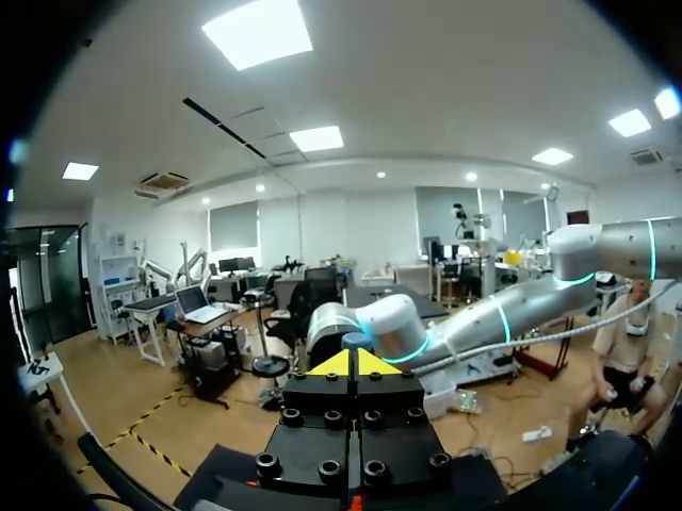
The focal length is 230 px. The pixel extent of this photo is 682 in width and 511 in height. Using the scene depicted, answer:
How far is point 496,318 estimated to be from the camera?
1.081ft

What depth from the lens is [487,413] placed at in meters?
1.176

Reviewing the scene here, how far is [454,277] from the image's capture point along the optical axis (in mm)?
3894

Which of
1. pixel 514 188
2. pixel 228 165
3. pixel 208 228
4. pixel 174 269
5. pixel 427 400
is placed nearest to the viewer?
pixel 427 400

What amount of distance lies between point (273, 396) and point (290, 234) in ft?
12.816

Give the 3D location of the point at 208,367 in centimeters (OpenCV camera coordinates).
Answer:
(-150.5, 106.6, 184.6)

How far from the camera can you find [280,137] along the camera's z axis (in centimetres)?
232.2

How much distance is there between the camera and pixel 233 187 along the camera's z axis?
365.7 cm

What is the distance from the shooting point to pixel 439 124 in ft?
6.895

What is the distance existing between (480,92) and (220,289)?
18.893 ft

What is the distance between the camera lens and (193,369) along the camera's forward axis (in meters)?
1.666

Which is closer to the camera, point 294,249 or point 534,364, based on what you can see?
point 534,364

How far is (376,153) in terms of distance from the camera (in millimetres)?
3114

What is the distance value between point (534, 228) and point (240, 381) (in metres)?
6.846

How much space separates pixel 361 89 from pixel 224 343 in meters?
2.878

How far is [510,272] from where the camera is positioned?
366.4 centimetres

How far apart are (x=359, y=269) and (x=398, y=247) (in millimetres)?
965

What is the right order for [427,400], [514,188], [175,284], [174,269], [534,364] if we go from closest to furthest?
[427,400]
[534,364]
[175,284]
[174,269]
[514,188]

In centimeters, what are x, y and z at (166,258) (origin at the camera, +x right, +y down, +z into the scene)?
(-411.7, -18.0, 378.4)

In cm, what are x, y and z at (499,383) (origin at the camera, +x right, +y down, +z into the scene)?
(129.1, 103.4, 147.8)

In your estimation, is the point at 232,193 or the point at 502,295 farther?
the point at 232,193

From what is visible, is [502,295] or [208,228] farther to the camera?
[208,228]

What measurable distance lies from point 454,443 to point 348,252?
164.89 inches
